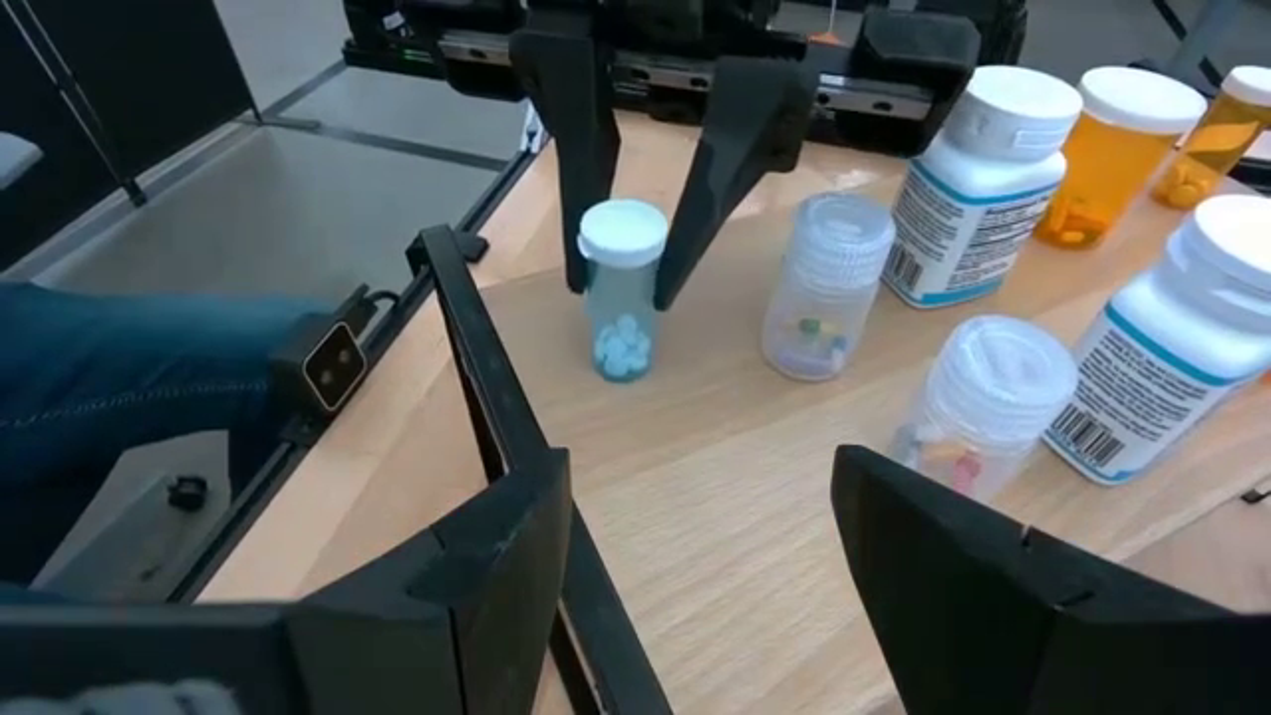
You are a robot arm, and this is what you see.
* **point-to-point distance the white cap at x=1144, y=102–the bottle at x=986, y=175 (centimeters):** 9.4
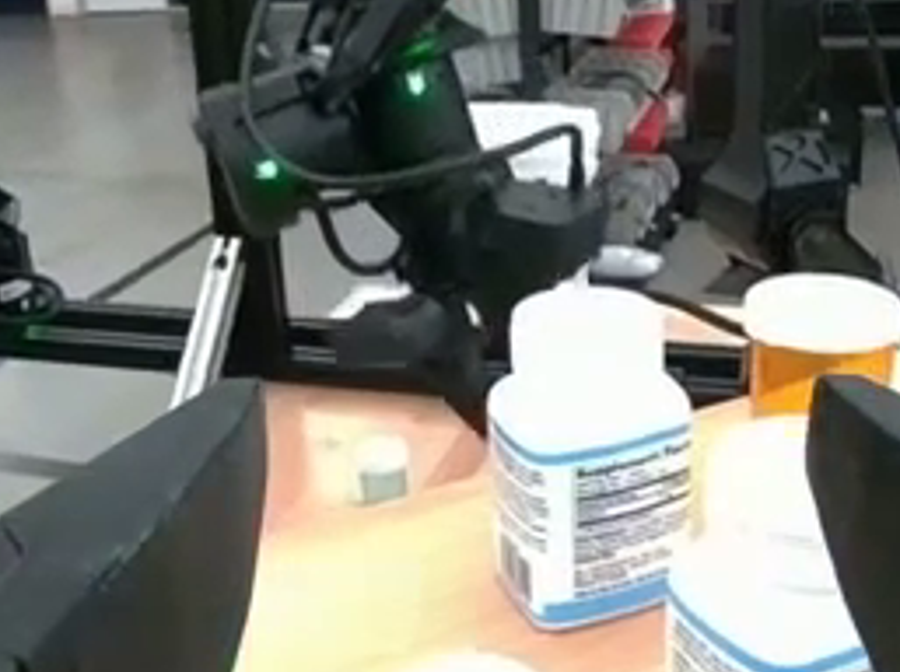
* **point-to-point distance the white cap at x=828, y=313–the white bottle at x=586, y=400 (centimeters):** 9.2
